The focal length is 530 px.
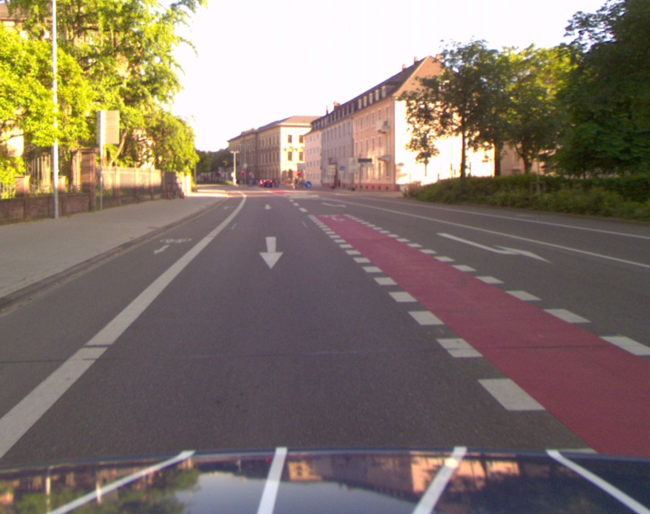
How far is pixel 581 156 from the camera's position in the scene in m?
32.4

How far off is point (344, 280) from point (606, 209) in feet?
53.5

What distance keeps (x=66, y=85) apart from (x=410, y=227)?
13.5 meters

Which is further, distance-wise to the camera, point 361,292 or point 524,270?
point 524,270

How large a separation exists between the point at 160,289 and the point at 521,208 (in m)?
22.6

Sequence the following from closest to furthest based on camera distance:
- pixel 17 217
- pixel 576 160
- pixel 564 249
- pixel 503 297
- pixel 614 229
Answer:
1. pixel 503 297
2. pixel 564 249
3. pixel 17 217
4. pixel 614 229
5. pixel 576 160

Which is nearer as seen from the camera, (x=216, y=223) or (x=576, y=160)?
(x=216, y=223)

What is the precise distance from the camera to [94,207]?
22225 millimetres

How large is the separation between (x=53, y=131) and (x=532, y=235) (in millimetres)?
15156

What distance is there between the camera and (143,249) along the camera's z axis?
12.6m

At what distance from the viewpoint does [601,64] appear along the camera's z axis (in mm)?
17716

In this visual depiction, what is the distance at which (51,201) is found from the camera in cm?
1827

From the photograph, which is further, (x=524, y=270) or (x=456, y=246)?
(x=456, y=246)

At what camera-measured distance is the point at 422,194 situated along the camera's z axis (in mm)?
39094

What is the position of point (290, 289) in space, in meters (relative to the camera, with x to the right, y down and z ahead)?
(-0.55, 0.45, 7.94)

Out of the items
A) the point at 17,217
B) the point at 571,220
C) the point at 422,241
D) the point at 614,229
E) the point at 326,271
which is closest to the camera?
the point at 326,271

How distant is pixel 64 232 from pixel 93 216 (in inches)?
246

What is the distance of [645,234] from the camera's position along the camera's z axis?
1620 cm

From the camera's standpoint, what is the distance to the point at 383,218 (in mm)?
20526

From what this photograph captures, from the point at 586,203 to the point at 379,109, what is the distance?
4772 centimetres

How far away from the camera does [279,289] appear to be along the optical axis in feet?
25.8

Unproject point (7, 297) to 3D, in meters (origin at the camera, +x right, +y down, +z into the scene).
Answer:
(-4.40, 0.55, 7.09)

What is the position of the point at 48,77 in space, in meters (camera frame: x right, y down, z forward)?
(-9.66, -6.20, 17.00)
